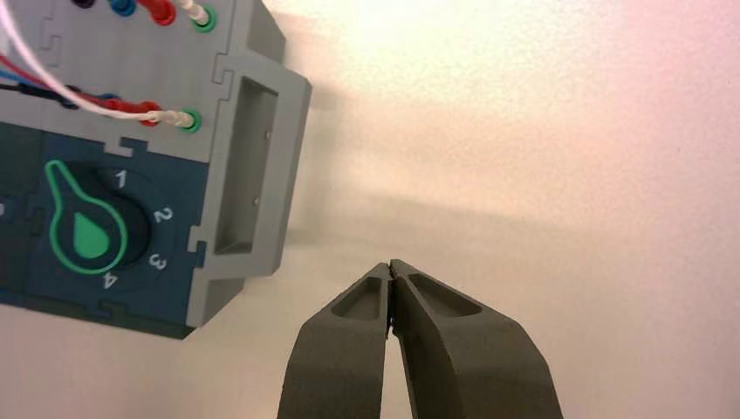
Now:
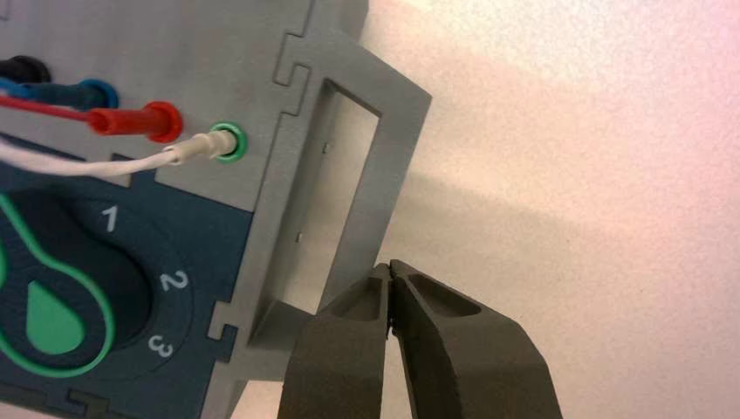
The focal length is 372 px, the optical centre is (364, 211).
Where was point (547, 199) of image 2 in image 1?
[439, 157]
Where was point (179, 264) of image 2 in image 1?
[165, 202]
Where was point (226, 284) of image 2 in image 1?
[196, 213]
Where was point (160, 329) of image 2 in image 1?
[156, 250]
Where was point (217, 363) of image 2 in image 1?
[195, 269]
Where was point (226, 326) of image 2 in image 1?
[198, 242]
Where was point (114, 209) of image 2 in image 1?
[123, 172]
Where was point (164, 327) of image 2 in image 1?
[159, 248]
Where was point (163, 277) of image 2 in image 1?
[156, 213]
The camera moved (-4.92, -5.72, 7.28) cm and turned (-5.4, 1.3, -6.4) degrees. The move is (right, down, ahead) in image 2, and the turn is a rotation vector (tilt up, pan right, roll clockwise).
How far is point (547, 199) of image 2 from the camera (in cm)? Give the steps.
Match in image 1: (439, 157)
Lens distortion: small
Without the rotation = (439, 157) rotated by (5.4, -1.3, 6.4) degrees = (439, 129)
Parallax in x = 439 - 547 = -108 px
Pixels from centre = 439 - 364 = 75 px
Depth = (focal length * move right - pixels from centre * move ahead) / parallax = (372 * (-4.92) - 75 * 7.28) / (-108) = (-1830.24 - 546) / (-108) = -2376.24 / (-108) = 22.0 cm
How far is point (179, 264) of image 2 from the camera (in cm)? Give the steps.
Match in image 1: (165, 202)
Lens distortion: small
Without the rotation = (165, 202) rotated by (5.4, -1.3, 6.4) degrees = (156, 143)
Parallax in y = 143 - 264 = -121 px
Pixels from centre = 143 - 211 = -68 px
Depth = (focal length * move down - pixels from centre * move ahead) / parallax = (372 * (-5.72) - (-68) * 7.28) / (-121) = (-2127.84 - (-495.04)) / (-121) = -1632.8 / (-121) = 13.5 cm
